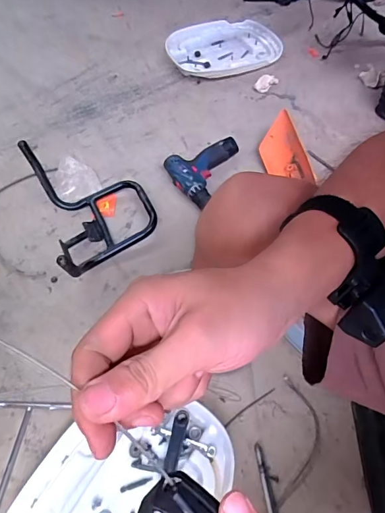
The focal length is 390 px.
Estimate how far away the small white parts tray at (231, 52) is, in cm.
131.1
